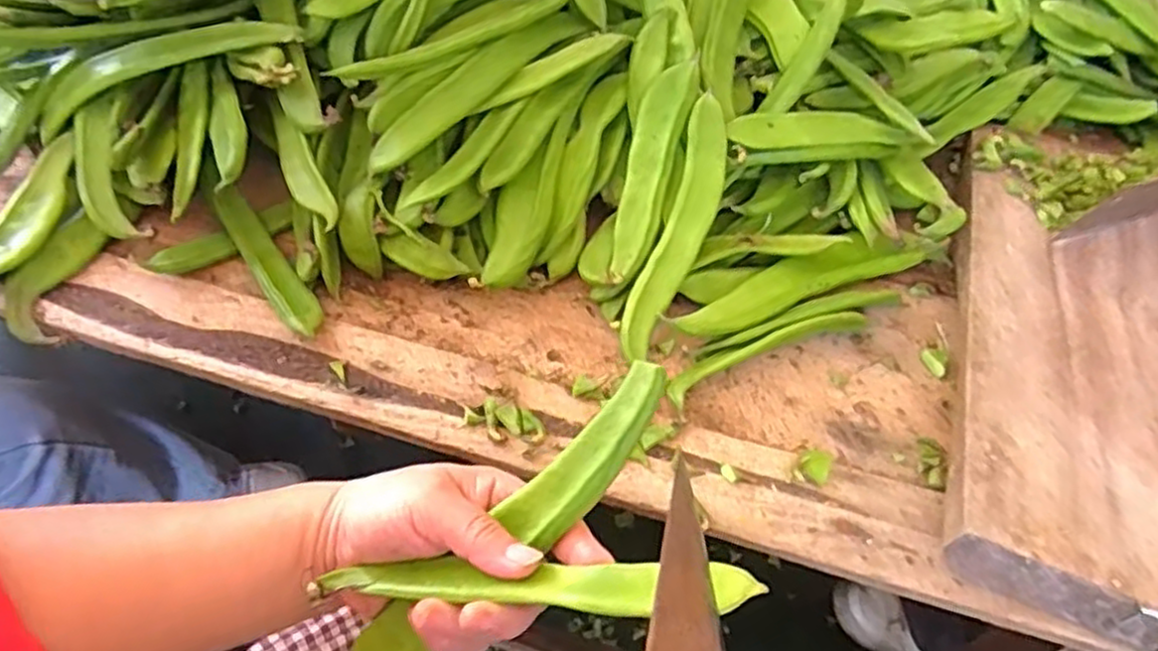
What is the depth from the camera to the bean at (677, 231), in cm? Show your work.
Edge pixels: (722, 108), (636, 360)
Actual size parallel to the image plane ≈ 20.0 cm
Apparent size = √((722 − 636)² + (360 − 108)²) = 266 px
Focal length ≈ 720 px
Distance = focal length × actual size ÷ apparent size = 720 × 20.0 ÷ 266 = 54.1 cm
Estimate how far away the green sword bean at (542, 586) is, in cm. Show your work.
Edge pixels: (318, 583), (767, 591)
Actual size parallel to the image plane ≈ 18.8 cm
Apparent size = √((767 − 318)² + (591 − 583)²) = 449 px
Distance = focal length × actual size ÷ apparent size = 720 × 18.8 ÷ 449 = 30.1 cm
